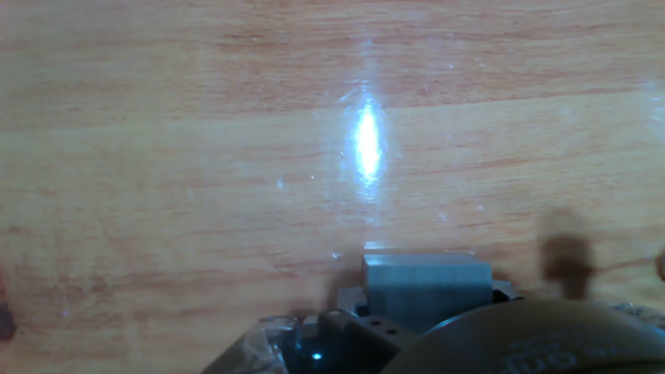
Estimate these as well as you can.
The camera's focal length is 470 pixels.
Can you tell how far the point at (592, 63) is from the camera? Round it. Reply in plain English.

In camera coordinates, the point at (592, 63) has a depth of 0.22 metres.

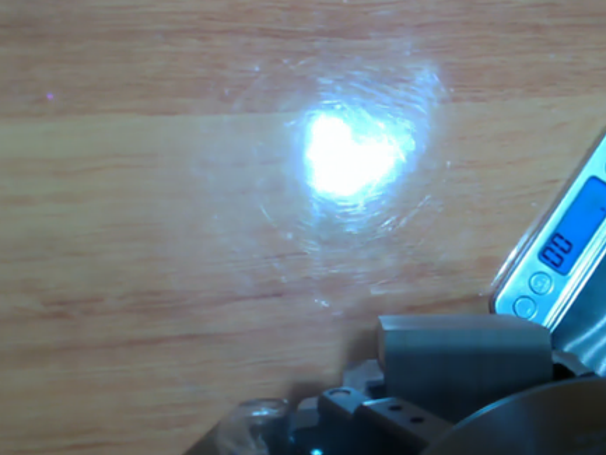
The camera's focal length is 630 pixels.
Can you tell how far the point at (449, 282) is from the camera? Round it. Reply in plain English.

In camera coordinates, the point at (449, 282) has a depth of 0.28 metres.

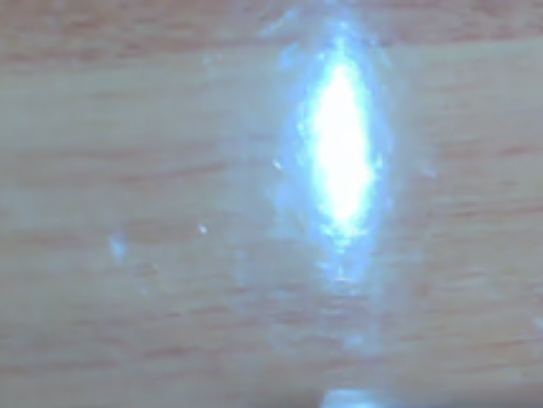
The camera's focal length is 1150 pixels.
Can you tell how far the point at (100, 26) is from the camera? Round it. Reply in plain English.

In camera coordinates, the point at (100, 26) has a depth of 0.24 metres.

